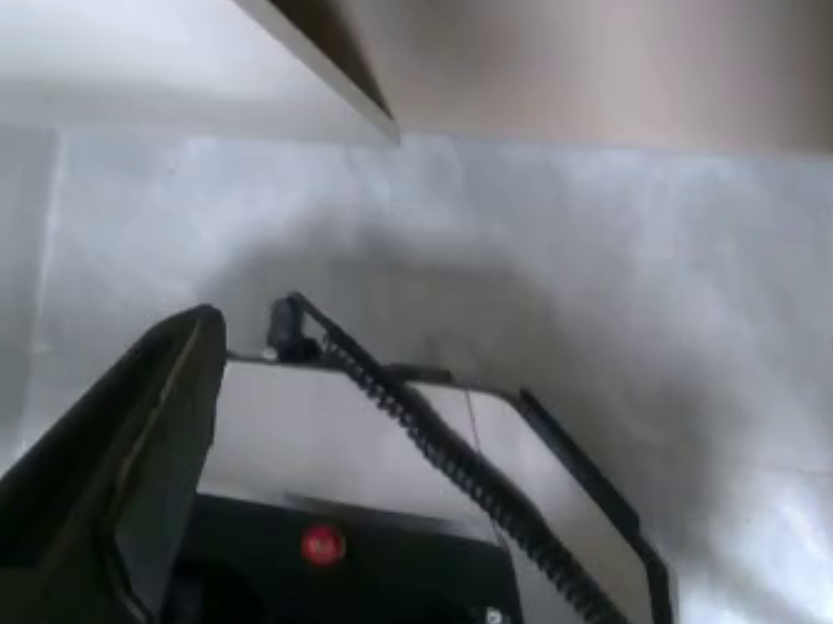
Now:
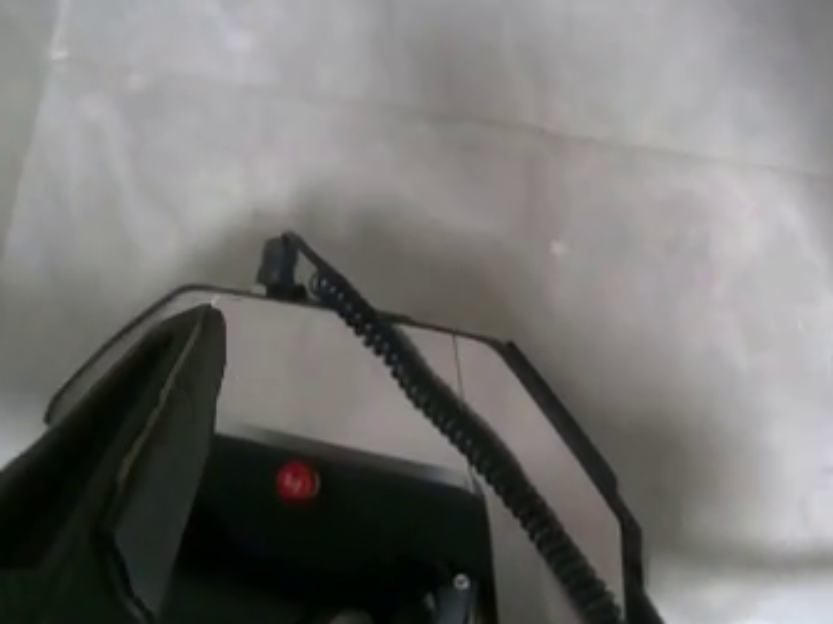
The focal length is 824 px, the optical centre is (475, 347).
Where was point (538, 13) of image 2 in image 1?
[497, 264]
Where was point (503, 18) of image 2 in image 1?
[462, 270]
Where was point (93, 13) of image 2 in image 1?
[44, 279]
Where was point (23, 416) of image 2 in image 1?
out of view
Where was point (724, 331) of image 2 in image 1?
[720, 597]
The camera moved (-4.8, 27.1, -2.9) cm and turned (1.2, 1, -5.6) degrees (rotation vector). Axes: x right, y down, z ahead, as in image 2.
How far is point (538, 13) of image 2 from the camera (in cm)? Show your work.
Same point in image 1: (497, 264)
Lens distortion: small
With the camera's turn undone = (497, 264) rotated by (-1.2, -1, 5.6) degrees = (490, 283)
Shift in y = 283 - 13 = 270 px
Pixels from centre = 283 - 347 = -64 px
Depth = (focal length · move down - pixels from centre · move ahead) / shift = (824 · 27.1 - (-64) · (-2.9)) / 270 = (22330.4 - 185.6) / 270 = 22144.8 / 270 = 82.0 cm
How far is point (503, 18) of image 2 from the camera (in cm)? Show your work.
Same point in image 1: (462, 270)
Lens distortion: small
With the camera's turn undone = (462, 270) rotated by (-1.2, -1, 5.6) degrees = (454, 286)
Shift in y = 286 - 18 = 268 px
Pixels from centre = 286 - 347 = -61 px
Depth = (focal length · move down - pixels from centre · move ahead) / shift = (824 · 27.1 - (-61) · (-2.9)) / 268 = (22330.4 - 176.9) / 268 = 22153.5 / 268 = 82.7 cm
